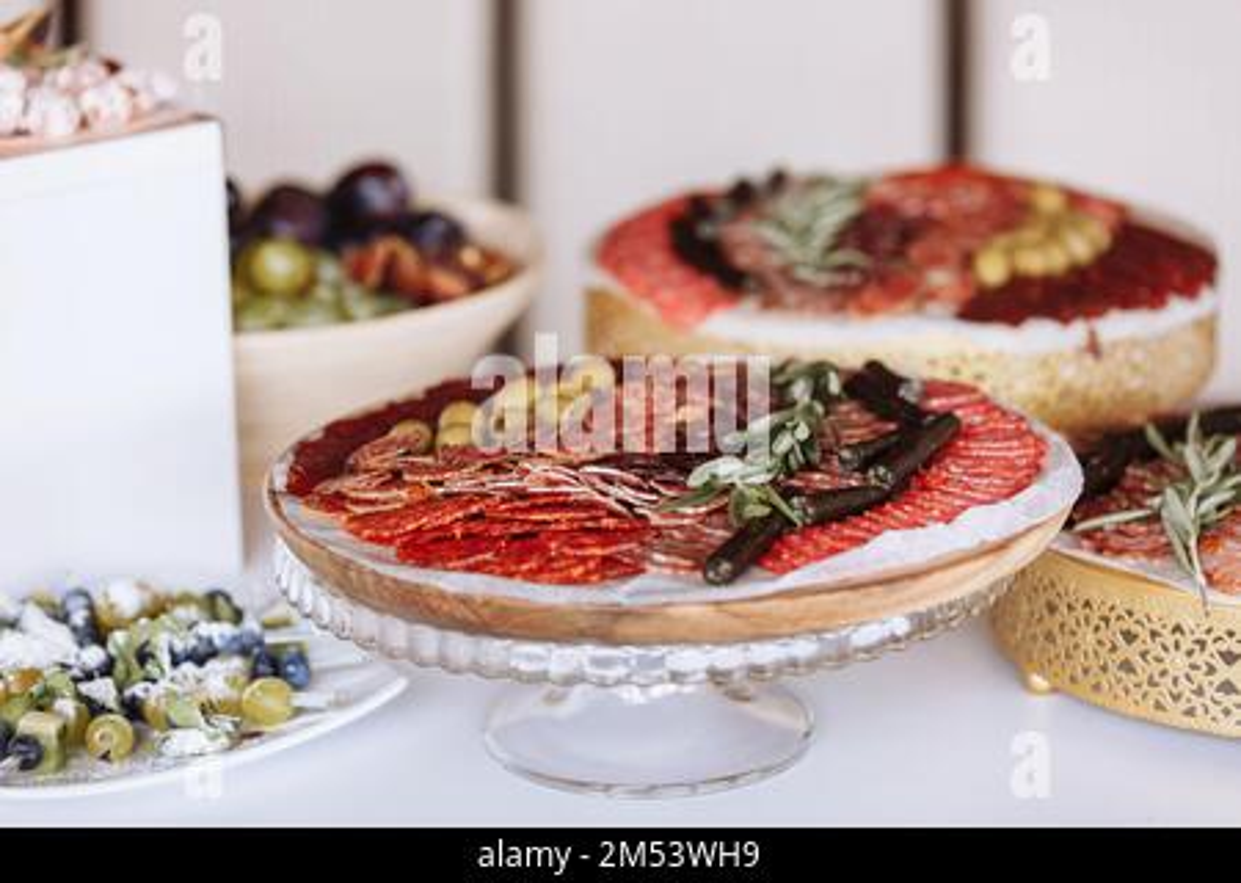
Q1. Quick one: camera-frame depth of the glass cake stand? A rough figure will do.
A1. approximately 1.3 m

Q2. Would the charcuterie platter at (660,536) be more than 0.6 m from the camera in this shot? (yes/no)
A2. yes

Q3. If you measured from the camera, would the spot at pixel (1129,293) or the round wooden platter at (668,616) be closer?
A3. the round wooden platter at (668,616)

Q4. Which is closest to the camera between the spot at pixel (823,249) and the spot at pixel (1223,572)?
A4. the spot at pixel (1223,572)

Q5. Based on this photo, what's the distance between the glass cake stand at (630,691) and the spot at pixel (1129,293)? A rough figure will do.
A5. approximately 0.4 m

